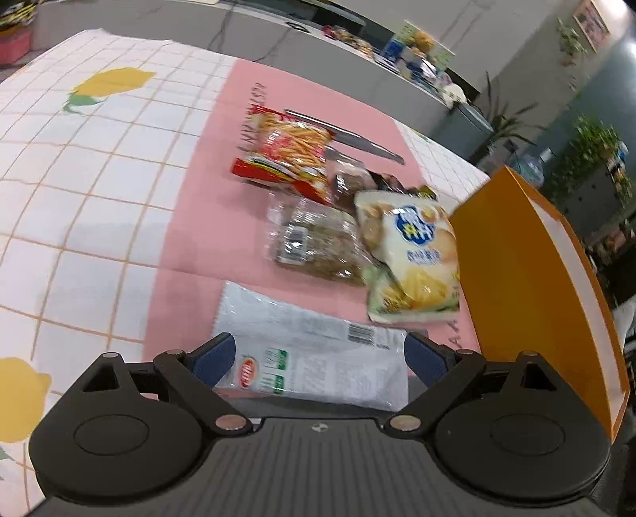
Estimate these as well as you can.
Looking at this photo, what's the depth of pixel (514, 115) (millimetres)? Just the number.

1465

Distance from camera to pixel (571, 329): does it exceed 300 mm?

No

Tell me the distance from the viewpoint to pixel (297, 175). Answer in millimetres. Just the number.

225

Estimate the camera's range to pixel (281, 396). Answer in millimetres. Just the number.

157

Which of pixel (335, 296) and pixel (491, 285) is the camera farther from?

pixel (491, 285)

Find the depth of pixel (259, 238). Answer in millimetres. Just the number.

210

